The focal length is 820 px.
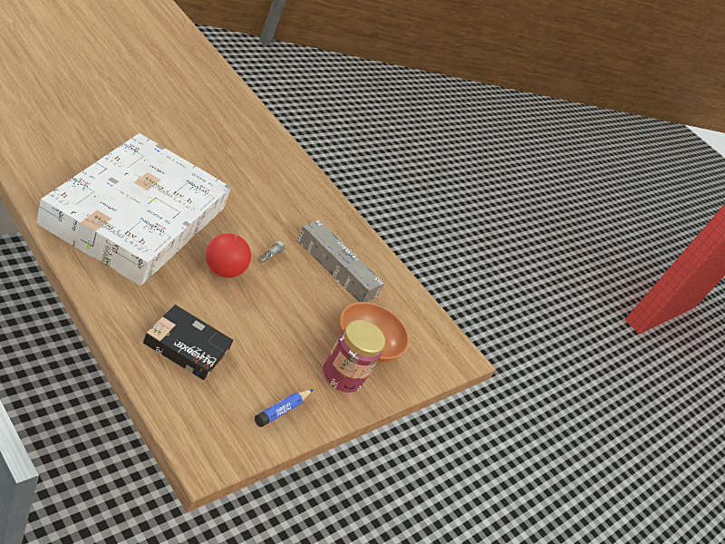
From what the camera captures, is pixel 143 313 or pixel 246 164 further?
pixel 246 164

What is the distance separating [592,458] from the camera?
271.3cm

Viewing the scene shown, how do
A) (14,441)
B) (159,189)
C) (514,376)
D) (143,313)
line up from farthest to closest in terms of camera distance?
(514,376) > (159,189) > (143,313) > (14,441)

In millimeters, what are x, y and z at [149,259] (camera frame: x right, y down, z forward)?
(-318, -18, 1229)

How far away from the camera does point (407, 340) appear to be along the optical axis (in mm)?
1351

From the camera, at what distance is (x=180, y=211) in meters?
1.335

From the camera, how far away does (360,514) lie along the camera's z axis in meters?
2.199

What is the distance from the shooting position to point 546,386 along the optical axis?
2888 mm

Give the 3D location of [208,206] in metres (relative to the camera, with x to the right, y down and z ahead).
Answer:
(-0.257, -0.110, 1.372)

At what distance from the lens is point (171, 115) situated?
161.1cm

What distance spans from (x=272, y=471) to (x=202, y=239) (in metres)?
0.443

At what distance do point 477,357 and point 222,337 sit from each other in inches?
18.58

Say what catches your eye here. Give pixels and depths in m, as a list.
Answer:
- bolt (271, 252): 1.409 m
- box (133, 208): 1.297 m
- marker (281, 408): 1.167 m

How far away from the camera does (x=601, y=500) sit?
2590 mm

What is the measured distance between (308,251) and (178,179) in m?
0.258

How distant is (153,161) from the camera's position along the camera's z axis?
4.593 feet

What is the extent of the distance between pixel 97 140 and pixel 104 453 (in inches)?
35.66

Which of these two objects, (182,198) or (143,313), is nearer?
(143,313)
